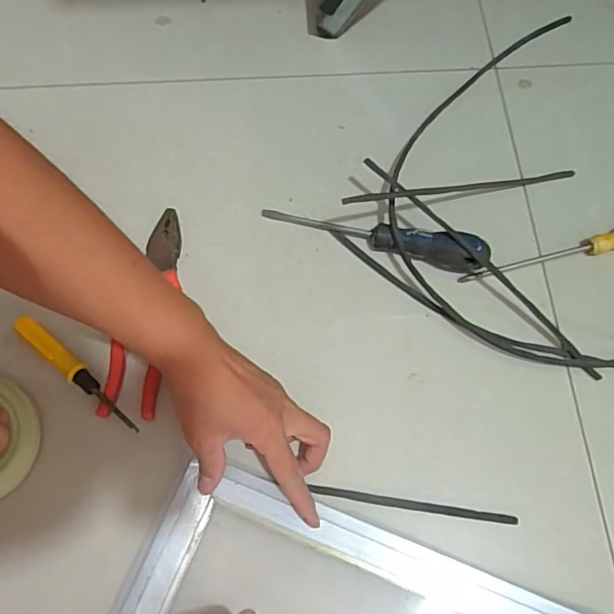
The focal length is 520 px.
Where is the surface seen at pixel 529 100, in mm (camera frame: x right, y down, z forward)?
(238, -221, 556)

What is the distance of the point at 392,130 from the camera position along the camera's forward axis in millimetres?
537

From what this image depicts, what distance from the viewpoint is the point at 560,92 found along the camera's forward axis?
1.842 ft

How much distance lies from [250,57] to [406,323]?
0.354 metres

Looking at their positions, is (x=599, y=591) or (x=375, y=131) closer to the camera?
(x=599, y=591)

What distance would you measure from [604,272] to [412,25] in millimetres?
342

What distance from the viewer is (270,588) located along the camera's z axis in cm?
38.4

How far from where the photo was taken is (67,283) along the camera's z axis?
302mm

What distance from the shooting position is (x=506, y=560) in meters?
0.385

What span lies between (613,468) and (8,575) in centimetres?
47.6

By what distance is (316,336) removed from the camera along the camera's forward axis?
45.6cm

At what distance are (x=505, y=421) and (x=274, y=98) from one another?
0.402 m

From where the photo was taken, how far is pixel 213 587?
383mm

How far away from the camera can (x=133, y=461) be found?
0.423 m

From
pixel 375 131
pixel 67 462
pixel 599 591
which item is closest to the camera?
pixel 599 591

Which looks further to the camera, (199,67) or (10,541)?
(199,67)

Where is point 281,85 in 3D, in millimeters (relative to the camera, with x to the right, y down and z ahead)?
(-28, -243, 571)

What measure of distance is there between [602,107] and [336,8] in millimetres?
300

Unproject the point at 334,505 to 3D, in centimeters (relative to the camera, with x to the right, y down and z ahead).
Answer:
(2.1, 15.3, 40.0)

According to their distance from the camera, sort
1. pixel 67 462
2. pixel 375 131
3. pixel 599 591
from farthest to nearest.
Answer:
pixel 375 131 → pixel 67 462 → pixel 599 591

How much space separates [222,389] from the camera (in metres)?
0.349

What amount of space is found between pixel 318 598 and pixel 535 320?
11.27 inches

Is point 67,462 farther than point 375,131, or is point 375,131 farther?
point 375,131
